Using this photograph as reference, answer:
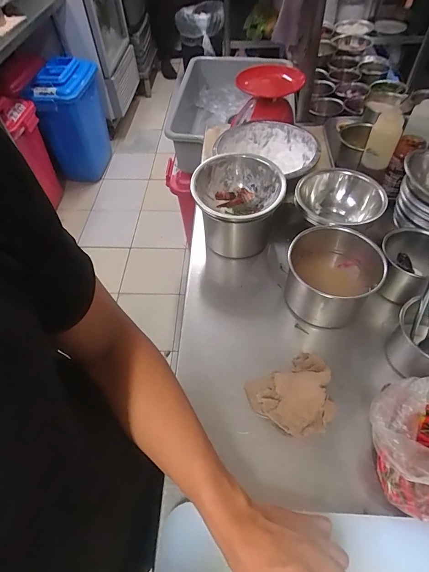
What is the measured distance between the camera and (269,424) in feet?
1.67

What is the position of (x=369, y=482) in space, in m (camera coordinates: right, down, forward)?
(0.218, 0.275, 0.481)

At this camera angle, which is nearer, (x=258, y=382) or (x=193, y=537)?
(x=193, y=537)

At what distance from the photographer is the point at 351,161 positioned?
801 millimetres

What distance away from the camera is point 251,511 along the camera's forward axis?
36.6 cm

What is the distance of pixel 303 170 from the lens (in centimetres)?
73.1

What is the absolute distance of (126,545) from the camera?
1.177ft

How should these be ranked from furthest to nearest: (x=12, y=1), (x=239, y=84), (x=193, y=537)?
1. (x=12, y=1)
2. (x=239, y=84)
3. (x=193, y=537)

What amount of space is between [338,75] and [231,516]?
145.1 centimetres

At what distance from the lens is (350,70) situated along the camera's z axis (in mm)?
1314

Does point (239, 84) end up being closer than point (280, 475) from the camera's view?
No

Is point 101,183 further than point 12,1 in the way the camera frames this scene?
Yes

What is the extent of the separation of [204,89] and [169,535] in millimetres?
1601

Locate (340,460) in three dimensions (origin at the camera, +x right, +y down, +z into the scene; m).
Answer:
(0.182, 0.252, 0.495)

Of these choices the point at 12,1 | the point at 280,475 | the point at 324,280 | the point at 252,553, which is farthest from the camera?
the point at 12,1

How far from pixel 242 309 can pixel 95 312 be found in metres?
0.35

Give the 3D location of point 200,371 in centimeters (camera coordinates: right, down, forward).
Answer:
(-2.4, 14.1, 56.3)

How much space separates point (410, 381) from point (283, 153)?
629 mm

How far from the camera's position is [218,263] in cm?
72.0

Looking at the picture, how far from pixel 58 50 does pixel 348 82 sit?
1.65m

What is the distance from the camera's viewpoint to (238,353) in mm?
590

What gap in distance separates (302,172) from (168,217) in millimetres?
1423

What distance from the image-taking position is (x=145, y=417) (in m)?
0.37
